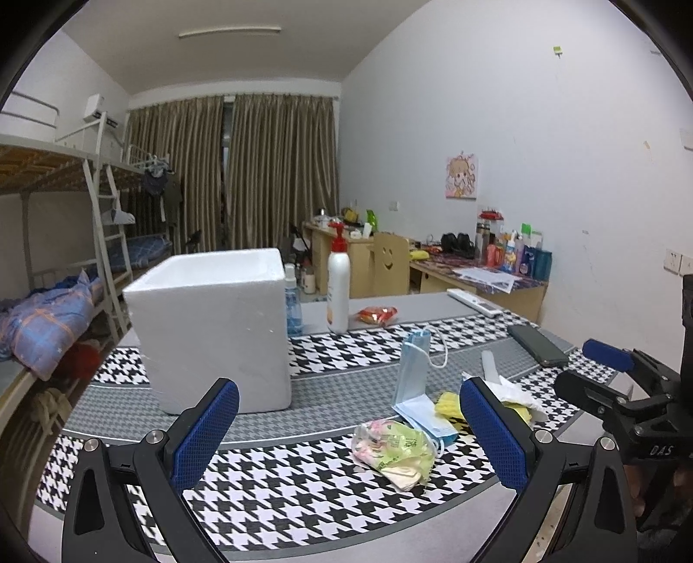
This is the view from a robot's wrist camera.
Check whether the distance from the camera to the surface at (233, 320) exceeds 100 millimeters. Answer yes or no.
yes
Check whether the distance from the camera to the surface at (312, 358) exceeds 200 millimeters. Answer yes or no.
yes
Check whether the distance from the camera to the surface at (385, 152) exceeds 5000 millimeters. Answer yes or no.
no
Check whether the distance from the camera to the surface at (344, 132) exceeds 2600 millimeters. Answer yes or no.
yes
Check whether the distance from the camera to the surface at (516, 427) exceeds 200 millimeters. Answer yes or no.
no
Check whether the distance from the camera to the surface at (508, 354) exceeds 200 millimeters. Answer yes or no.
yes
